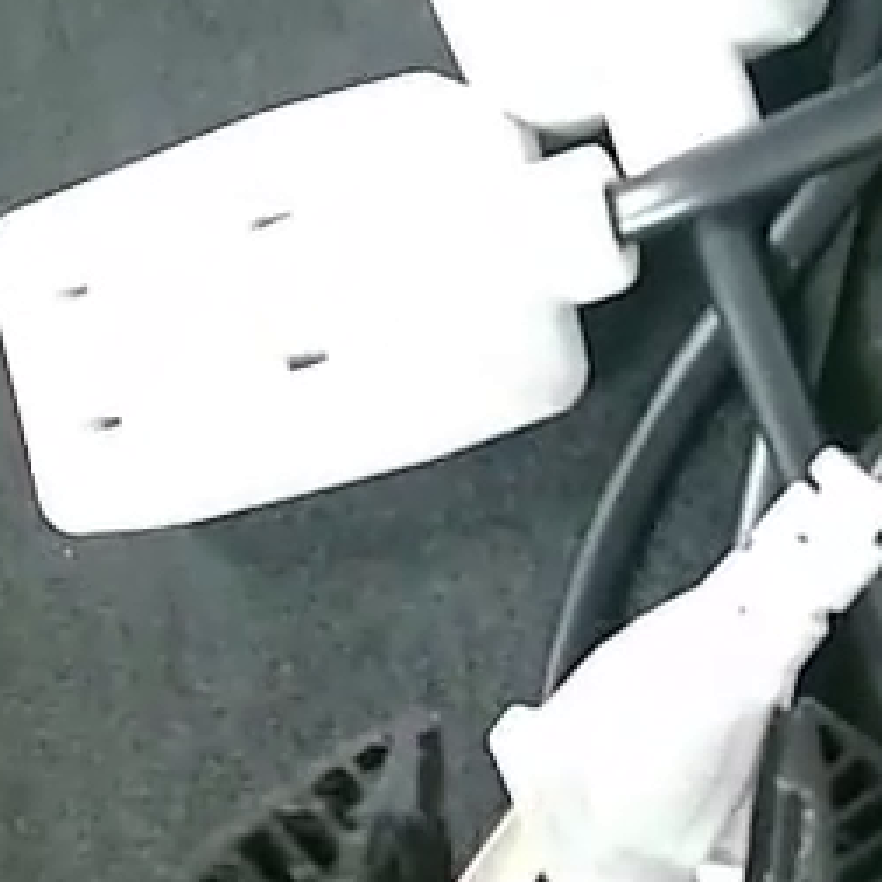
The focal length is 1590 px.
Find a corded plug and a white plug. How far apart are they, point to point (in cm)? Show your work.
Corded plug: pixel (628, 775), depth ≈ 12.1 cm
White plug: pixel (323, 295), depth ≈ 12.9 cm
Gap across the image ≈ 4.5 cm
Depth gap = 12.9 - 12.1 = 0.8 cm
Total distance = √(gap across the image² + depth gap²) = √(4.5² + 0.8²) = 4.6 cm
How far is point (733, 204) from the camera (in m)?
0.12
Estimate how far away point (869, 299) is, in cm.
13.1
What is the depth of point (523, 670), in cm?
14.5
